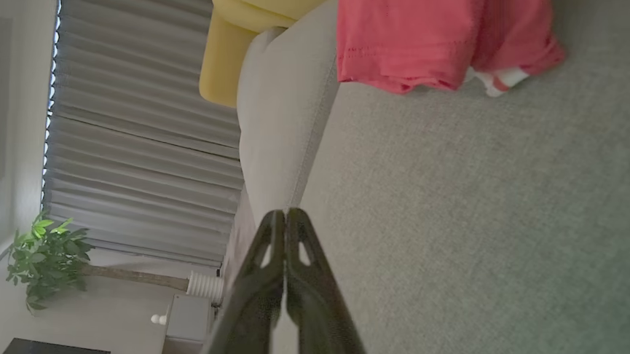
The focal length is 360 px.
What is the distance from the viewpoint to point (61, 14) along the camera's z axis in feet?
10.187

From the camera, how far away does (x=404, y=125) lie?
0.783ft

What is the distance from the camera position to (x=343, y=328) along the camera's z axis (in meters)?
0.066

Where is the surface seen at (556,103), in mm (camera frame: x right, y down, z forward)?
(94, -28, 147)

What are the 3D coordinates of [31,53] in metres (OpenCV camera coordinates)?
(-2.637, -1.160, 3.108)

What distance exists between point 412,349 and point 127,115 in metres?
3.909

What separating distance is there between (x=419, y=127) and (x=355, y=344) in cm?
17.9

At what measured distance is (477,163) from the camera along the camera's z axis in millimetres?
176

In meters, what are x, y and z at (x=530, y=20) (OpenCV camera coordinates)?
(0.083, -0.060, 0.146)

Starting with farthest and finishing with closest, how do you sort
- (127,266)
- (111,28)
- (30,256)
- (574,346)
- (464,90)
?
(127,266)
(111,28)
(30,256)
(464,90)
(574,346)

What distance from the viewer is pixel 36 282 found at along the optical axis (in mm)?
2835

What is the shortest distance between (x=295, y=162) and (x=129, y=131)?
3483 mm

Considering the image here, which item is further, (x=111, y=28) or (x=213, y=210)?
(x=213, y=210)

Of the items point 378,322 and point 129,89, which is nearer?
point 378,322

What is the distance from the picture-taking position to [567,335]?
0.123m

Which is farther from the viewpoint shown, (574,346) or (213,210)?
(213,210)

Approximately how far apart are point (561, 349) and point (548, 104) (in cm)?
9.2

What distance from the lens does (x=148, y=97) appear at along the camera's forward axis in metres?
3.491

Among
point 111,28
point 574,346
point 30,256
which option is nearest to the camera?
point 574,346

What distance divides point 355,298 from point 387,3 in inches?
7.04

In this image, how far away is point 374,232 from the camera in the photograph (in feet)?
0.783

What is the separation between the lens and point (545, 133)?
0.149m

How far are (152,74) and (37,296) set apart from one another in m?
2.280
